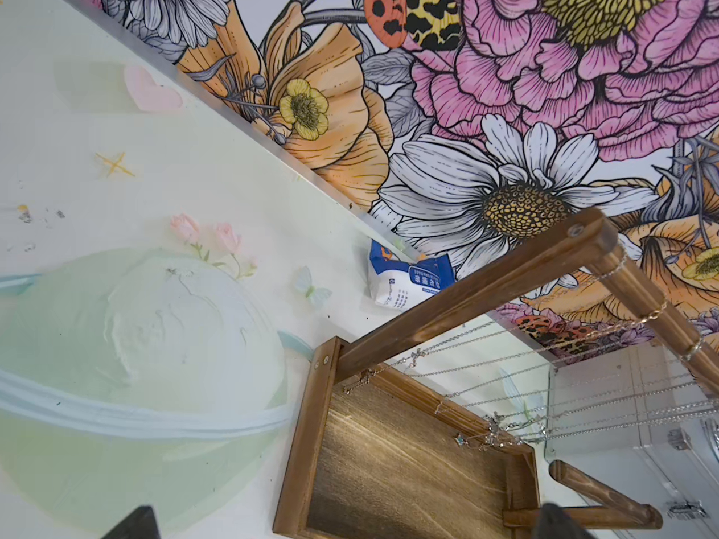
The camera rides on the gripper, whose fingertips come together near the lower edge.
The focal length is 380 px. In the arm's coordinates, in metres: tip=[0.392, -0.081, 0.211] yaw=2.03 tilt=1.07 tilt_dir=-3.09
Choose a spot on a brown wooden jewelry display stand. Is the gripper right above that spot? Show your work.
Brown wooden jewelry display stand: at (394, 497)
Going straight down, the gripper lands at: (161, 523)
Offset right in the picture ≈ 0.201 m
Offset up in the picture ≈ 0.018 m
Picture right, in the arm's axes = (cos(yaw), sin(yaw)) = (cos(2.03), sin(2.03)) = (-0.443, 0.896)
Picture up, in the arm's axes = (-sin(yaw), cos(yaw)) = (-0.896, -0.443)
Move = offset right * picture right + offset up * picture up = 0.201 * (-0.443, 0.896) + 0.018 * (-0.896, -0.443) = (-0.105, 0.172) m
New position = tip + move = (0.392, -0.081) + (-0.105, 0.172) = (0.287, 0.091) m
Length of the move = sqrt((-0.105)^2 + 0.172^2) = 0.202 m
Lined up (within 0.02 m)? 0.202 >= 0.02, so no
